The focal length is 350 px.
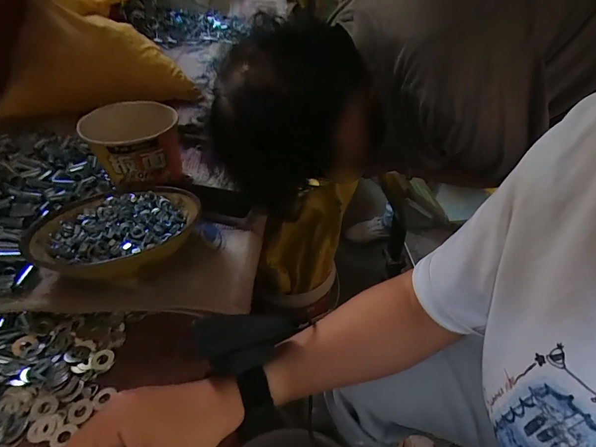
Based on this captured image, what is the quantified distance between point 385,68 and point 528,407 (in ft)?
1.190

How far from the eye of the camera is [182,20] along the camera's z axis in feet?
5.234

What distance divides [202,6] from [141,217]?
4.613 ft

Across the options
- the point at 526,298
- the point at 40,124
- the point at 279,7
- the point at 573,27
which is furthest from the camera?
the point at 279,7

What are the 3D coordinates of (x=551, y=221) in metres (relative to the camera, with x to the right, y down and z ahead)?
(0.156, -0.001, 0.203)

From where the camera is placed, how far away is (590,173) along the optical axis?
0.602 feet

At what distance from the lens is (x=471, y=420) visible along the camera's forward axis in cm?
36.2

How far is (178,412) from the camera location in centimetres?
23.6

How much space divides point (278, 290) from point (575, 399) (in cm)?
65.4

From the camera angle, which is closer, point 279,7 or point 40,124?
point 40,124

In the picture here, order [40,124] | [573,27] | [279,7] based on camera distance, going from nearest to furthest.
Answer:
[573,27]
[40,124]
[279,7]

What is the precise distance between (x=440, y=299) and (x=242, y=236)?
1.036ft

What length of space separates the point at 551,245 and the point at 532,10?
1.081 ft

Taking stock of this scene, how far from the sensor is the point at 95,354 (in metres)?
0.394

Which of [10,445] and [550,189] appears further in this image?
[10,445]

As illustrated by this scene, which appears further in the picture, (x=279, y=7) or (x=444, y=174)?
(x=279, y=7)

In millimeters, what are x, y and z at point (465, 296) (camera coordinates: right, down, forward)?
(136, 60, 274)

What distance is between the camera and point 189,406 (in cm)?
24.0

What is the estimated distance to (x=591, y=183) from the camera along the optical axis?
0.601ft

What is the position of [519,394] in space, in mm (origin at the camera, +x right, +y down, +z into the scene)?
(160, 123, 240)

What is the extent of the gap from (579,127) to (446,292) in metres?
0.152

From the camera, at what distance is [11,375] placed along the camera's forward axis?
0.383 meters

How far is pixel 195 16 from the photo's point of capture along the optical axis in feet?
5.054
